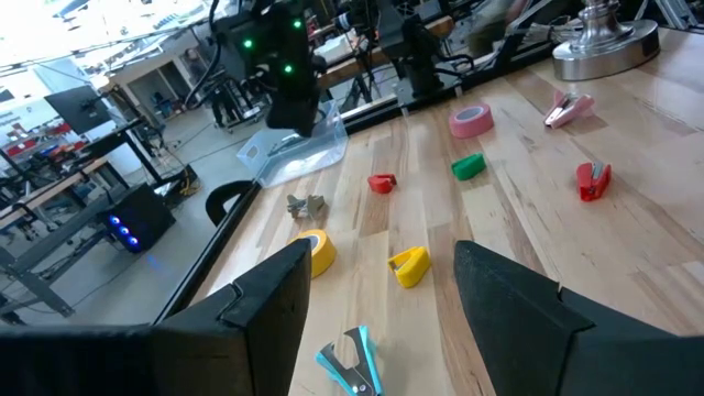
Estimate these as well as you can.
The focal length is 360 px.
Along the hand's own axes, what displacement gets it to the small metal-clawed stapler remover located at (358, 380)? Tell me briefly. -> Move 0.3 inches left, 5.9 inches down and 3.8 inches forward.
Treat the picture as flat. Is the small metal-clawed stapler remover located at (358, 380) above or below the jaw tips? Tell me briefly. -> In the picture, the small metal-clawed stapler remover located at (358, 380) is below the jaw tips.
